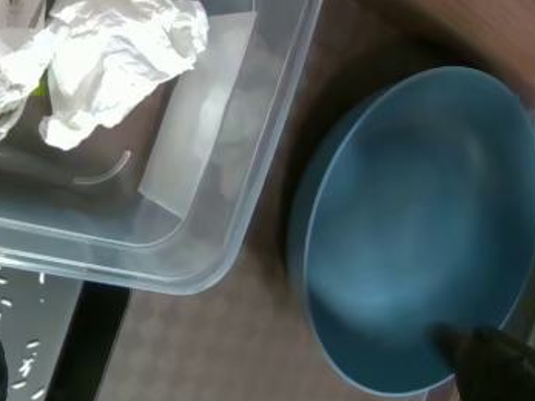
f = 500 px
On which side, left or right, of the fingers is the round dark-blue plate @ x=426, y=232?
right
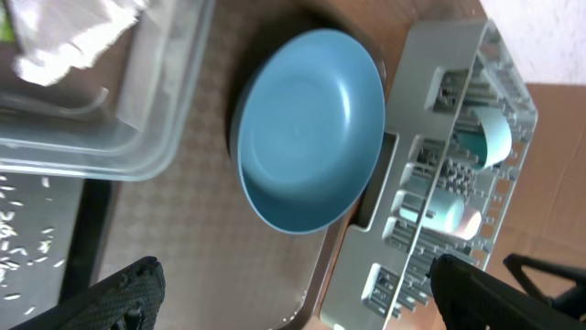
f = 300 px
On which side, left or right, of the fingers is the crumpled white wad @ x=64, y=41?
left
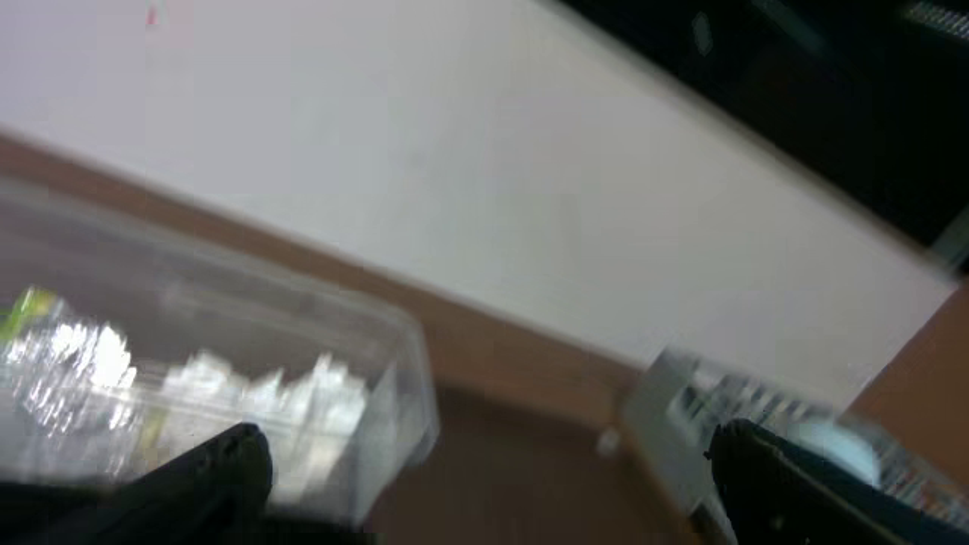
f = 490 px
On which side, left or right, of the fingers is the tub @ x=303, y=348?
left
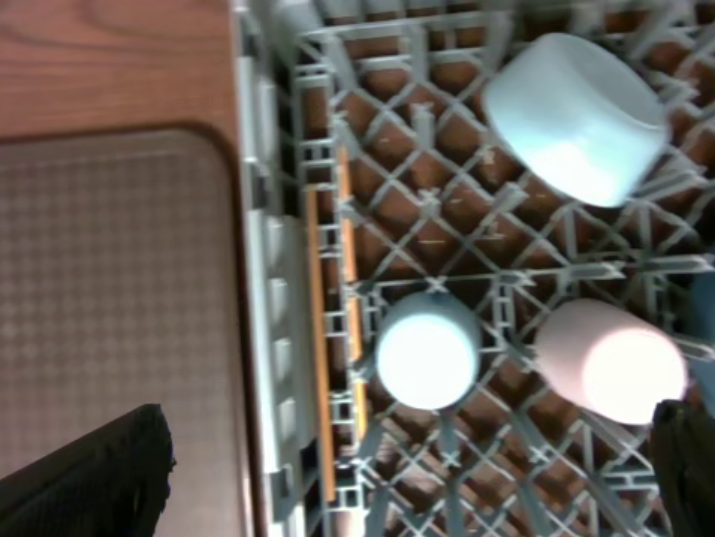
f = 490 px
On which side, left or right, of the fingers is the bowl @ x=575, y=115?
right
